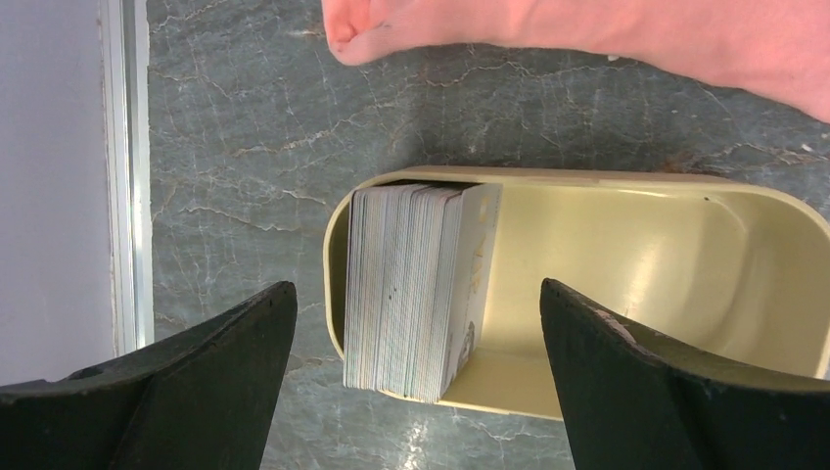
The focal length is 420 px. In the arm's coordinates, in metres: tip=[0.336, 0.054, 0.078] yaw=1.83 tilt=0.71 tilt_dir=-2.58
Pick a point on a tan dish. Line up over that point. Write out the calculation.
Tan dish: pixel (685, 181)
Where the gripper would land: (421, 282)
Error right in the picture ≈ 0.092 m
Error up in the picture ≈ 0.036 m
Picture right, in the arm's axes = (cos(yaw), sin(yaw)) = (cos(1.83), sin(1.83)) = (-0.256, 0.967)
Picture up, in the arm's axes = (-sin(yaw), cos(yaw)) = (-0.967, -0.256)
Move = error right · picture right + error up · picture up = 0.092 · (-0.256, 0.967) + 0.036 · (-0.967, -0.256) = (-0.058, 0.080) m
Target = tip + move = (0.336, 0.054) + (-0.058, 0.080) = (0.278, 0.134) m
Length of the move = √((-0.058)² + 0.080²) = 0.099 m
Lined up before the move (within 0.02 m)? 0.099 ≥ 0.02, so no
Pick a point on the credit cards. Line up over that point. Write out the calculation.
Credit cards: pixel (401, 284)
Where the gripper would land: (421, 282)
Error right in the picture ≈ -0.008 m
Error up in the picture ≈ -0.002 m
Picture right, in the arm's axes = (cos(yaw), sin(yaw)) = (cos(1.83), sin(1.83)) = (-0.256, 0.967)
Picture up, in the arm's axes = (-sin(yaw), cos(yaw)) = (-0.967, -0.256)
Move = error right · picture right + error up · picture up = -0.008 · (-0.256, 0.967) + (-0.002) · (-0.967, -0.256) = (0.004, -0.007) m
Target = tip + move = (0.336, 0.054) + (0.004, -0.007) = (0.340, 0.047) m
Length of the move = √(0.004² + (-0.007)²) = 0.008 m
Lined up before the move (within 0.02 m)? 0.008 < 0.02, so yes
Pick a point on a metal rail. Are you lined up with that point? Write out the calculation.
Metal rail: pixel (122, 176)
Where the gripper would land: (421, 282)
Error right in the picture ≈ -0.215 m
Error up in the picture ≈ 0.030 m
Picture right, in the arm's axes = (cos(yaw), sin(yaw)) = (cos(1.83), sin(1.83)) = (-0.256, 0.967)
Picture up, in the arm's axes = (-sin(yaw), cos(yaw)) = (-0.967, -0.256)
Move = error right · picture right + error up · picture up = -0.215 · (-0.256, 0.967) + 0.030 · (-0.967, -0.256) = (0.026, -0.216) m
Target = tip + move = (0.336, 0.054) + (0.026, -0.216) = (0.362, -0.162) m
Length of the move = √(0.026² + (-0.216)²) = 0.218 m
Lined up (within 0.02 m)? 0.218 ≥ 0.02, so no
